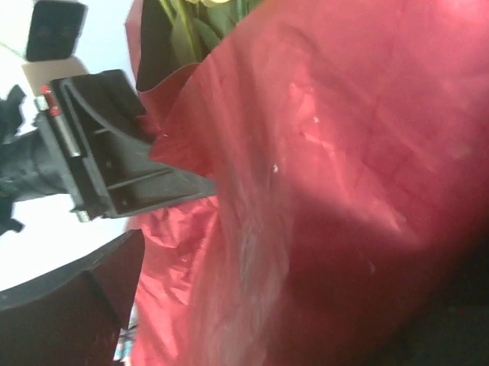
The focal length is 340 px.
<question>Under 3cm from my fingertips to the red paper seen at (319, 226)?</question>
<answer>no</answer>
